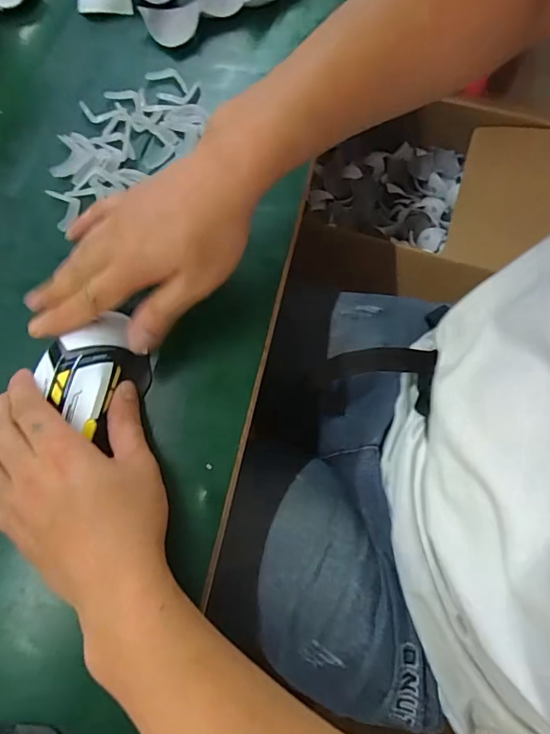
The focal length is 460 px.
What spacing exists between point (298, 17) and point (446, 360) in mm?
426

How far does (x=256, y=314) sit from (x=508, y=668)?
29.5cm

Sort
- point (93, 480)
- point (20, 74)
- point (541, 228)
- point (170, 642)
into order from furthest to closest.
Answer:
point (541, 228) → point (20, 74) → point (93, 480) → point (170, 642)

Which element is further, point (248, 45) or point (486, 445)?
point (248, 45)

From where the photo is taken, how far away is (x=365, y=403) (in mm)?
460

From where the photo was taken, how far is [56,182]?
1.342ft

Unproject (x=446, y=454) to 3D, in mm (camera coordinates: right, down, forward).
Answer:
(121, 62, 333)

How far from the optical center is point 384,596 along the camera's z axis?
0.377 meters

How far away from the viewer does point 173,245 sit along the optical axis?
30.3 cm

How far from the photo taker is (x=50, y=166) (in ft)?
1.367

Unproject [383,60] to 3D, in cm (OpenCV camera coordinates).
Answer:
(7.2, -20.5, 30.8)

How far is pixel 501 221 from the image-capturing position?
1059 millimetres

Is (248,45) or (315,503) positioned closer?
(315,503)

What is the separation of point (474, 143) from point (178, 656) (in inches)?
39.35

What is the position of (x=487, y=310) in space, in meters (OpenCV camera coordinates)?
(0.162, -0.043, 0.359)

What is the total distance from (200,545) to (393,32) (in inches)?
14.25

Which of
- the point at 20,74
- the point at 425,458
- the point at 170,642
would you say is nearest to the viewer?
the point at 170,642

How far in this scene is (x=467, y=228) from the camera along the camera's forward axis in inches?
42.44

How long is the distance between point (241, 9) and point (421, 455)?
0.495 metres

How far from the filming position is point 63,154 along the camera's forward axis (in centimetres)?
42.4

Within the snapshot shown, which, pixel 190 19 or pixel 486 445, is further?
pixel 190 19

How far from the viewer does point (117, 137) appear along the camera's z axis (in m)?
0.428

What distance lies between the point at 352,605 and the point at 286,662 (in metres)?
0.074
